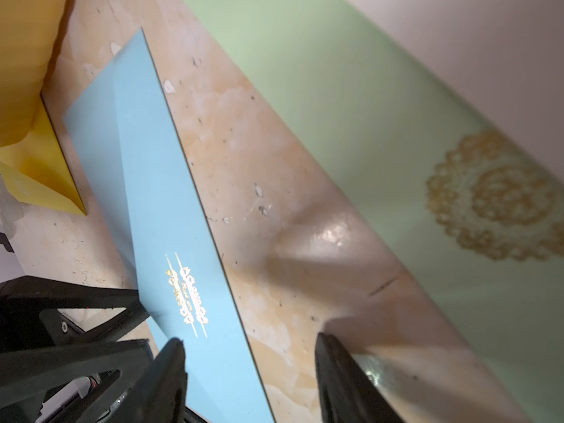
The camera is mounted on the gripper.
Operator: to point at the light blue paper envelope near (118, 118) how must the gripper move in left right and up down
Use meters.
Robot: 0.069 m left; 0.063 m up
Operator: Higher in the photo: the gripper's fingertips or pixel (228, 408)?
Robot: the gripper's fingertips
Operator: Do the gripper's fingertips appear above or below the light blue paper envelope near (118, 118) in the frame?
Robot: below
